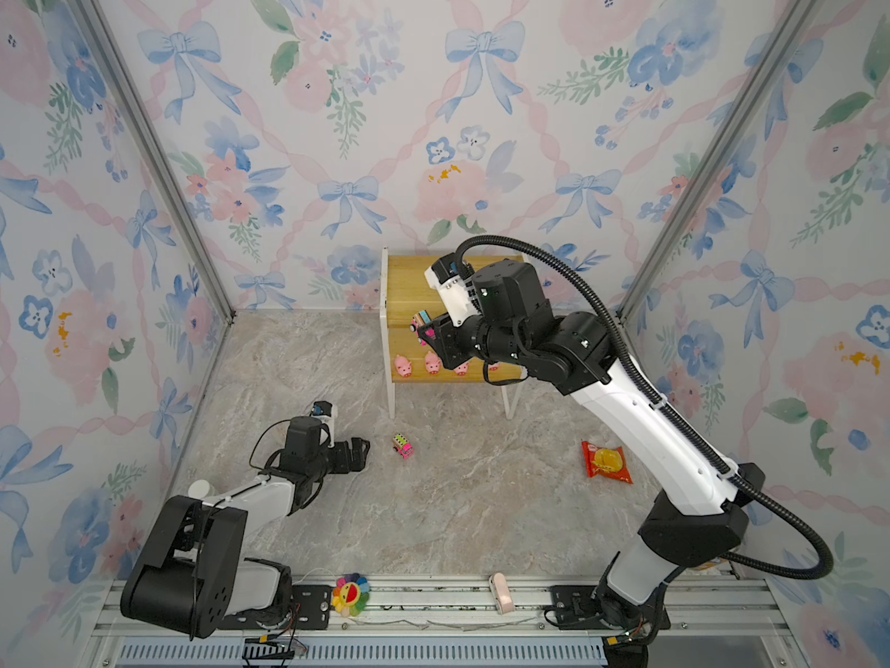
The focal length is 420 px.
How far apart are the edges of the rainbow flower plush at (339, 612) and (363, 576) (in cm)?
7.1
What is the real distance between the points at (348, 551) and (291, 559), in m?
0.111
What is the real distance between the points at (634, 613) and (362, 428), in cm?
61.7
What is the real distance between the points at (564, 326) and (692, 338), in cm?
73.4
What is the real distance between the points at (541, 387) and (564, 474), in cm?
23.5
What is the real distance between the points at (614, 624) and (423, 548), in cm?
35.1
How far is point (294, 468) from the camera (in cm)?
72.1
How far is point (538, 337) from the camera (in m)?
0.470
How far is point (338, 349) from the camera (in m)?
1.142
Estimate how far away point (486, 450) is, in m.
0.954
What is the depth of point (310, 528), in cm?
84.8
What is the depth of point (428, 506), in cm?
87.7
